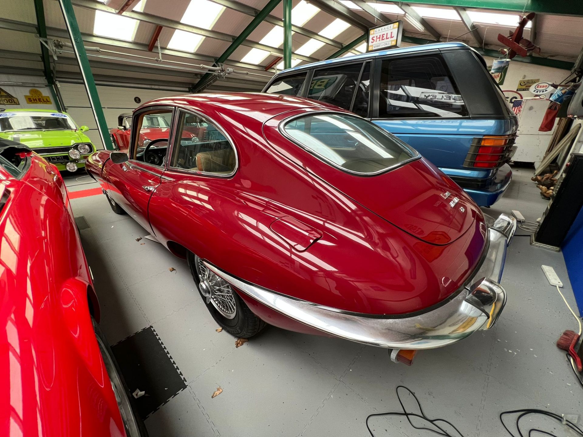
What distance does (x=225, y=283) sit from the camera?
148 cm

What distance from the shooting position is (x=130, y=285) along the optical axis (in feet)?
7.03

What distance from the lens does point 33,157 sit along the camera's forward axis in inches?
86.3

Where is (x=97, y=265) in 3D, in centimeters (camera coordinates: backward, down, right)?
(-241, 48, -195)

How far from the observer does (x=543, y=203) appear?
3.96 metres

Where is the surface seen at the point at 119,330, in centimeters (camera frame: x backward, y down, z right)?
(-170, 79, -121)

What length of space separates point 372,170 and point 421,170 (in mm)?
383

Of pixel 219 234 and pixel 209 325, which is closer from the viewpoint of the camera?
pixel 219 234

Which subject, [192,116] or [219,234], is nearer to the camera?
[219,234]

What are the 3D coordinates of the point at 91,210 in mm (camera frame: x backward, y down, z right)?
(-3717, -119, -3080)

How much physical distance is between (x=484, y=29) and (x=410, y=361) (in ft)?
34.8

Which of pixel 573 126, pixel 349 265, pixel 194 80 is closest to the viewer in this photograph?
pixel 349 265

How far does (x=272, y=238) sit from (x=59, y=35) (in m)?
12.5

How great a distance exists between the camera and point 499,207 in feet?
12.3

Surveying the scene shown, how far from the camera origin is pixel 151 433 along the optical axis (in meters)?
1.17

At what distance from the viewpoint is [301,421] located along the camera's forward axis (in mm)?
1198

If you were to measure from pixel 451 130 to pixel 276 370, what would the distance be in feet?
8.10

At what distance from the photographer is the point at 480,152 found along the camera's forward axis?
2.13 meters

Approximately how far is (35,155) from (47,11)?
9.25 meters

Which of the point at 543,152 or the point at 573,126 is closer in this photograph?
the point at 573,126

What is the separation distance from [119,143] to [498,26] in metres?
11.6

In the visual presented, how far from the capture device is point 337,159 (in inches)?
48.5

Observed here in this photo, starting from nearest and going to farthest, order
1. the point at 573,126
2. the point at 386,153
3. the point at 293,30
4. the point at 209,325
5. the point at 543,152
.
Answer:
the point at 386,153 < the point at 209,325 < the point at 573,126 < the point at 543,152 < the point at 293,30
